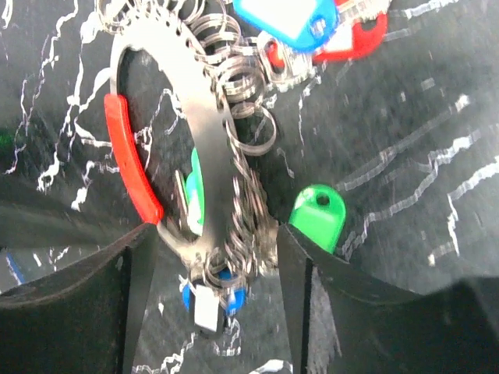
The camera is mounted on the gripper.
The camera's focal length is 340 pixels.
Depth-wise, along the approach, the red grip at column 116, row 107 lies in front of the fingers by 7.7 centimeters.
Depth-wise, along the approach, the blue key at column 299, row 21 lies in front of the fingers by 4.9 centimeters.
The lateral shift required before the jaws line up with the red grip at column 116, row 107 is 5.7 centimeters left.
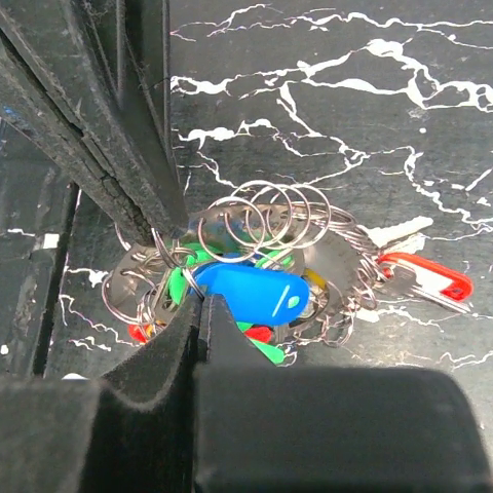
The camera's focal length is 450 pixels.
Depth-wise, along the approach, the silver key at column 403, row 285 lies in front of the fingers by 5.4 centimeters.
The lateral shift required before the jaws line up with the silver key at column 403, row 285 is 10.2 centimeters right.
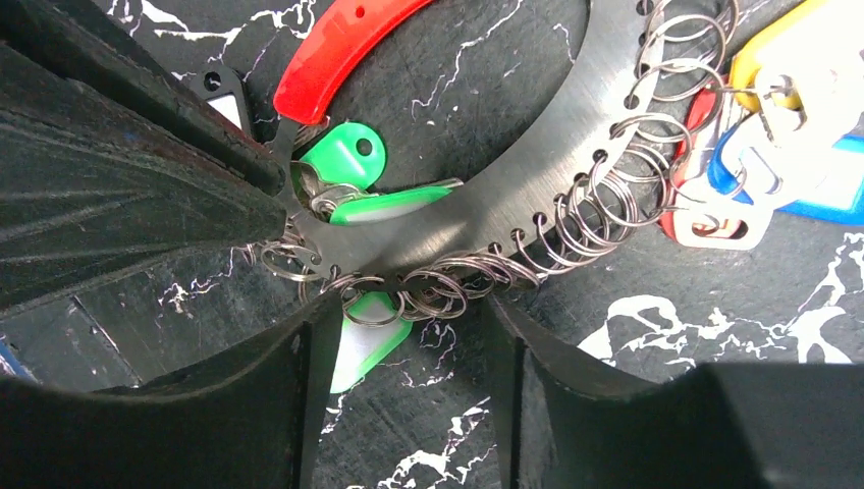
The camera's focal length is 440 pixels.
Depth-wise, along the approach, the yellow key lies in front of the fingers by 2.6 centimeters.
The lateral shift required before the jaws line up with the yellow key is 10.3 centimeters right.
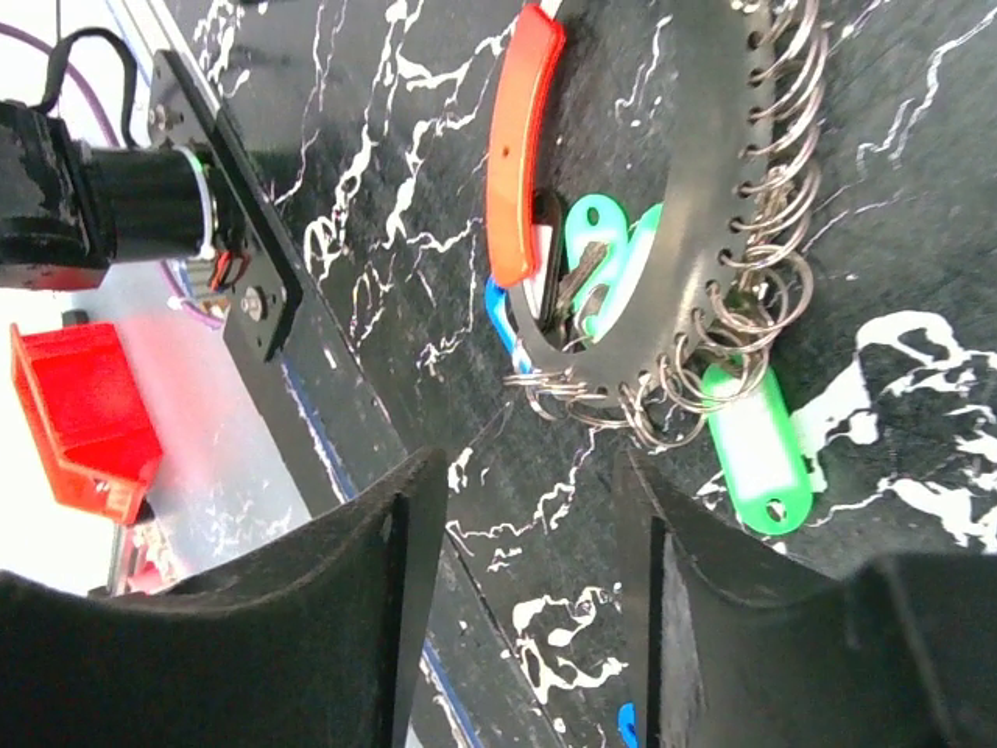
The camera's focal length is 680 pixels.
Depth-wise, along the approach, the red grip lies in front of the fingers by 11.5 centimeters.
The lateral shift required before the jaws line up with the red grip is 0.3 centimeters right.
